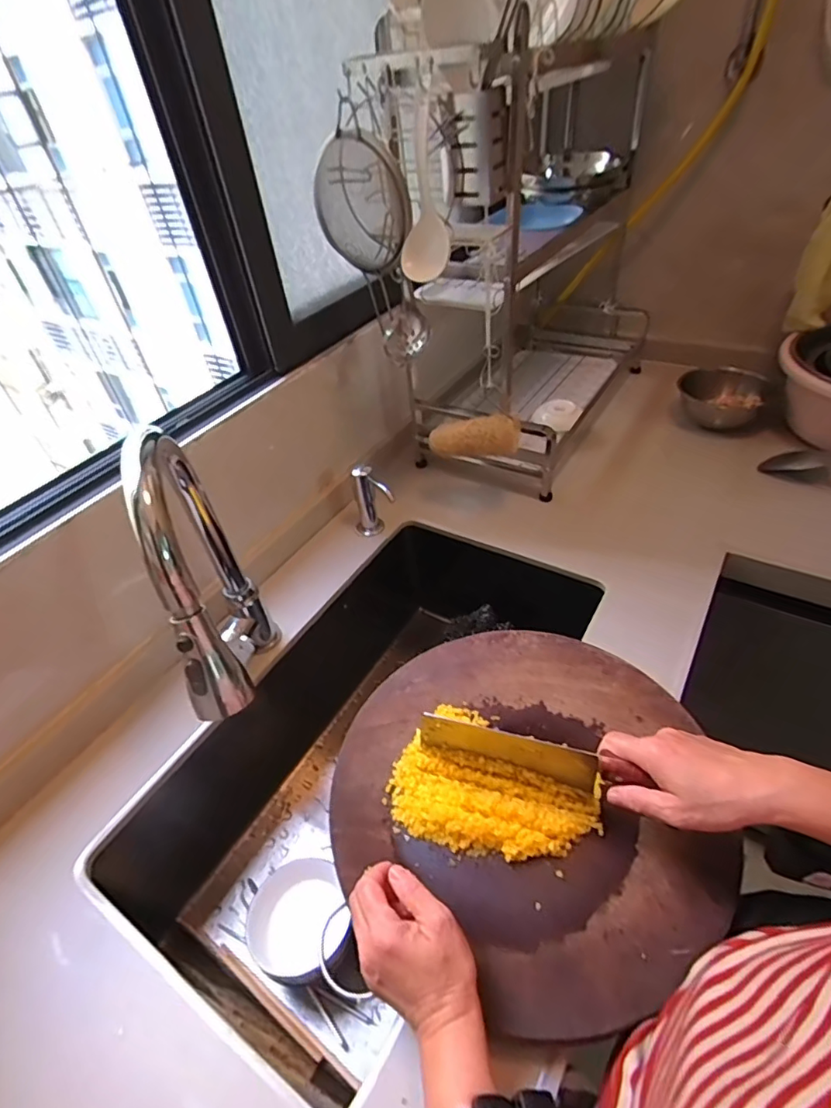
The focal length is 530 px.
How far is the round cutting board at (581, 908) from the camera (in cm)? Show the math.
Opposite edges: (330, 835), (742, 837)
Physical size: about 40.5 cm
Size in the image = sqrt((742 - 330)^2 + (837 - 835)^2) = 412 px
Distance = focal length * physical size / size in the image = 530 * 40.5 / 412 = 52.1 cm
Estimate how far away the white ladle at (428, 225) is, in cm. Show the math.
Opposite edges: (433, 59), (413, 282)
Physical size: about 25.4 cm
Size in the image = sqrt((433 - 413)^2 + (282 - 59)^2) = 224 px
Distance = focal length * physical size / size in the image = 530 * 25.4 / 224 = 60.1 cm
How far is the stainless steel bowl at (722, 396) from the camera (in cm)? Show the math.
Opposite edges: (677, 388), (769, 388)
Physical size: about 17.3 cm
Size in the image = 769 - 677 = 92 px
Distance = focal length * physical size / size in the image = 530 * 17.3 / 92 = 99.7 cm
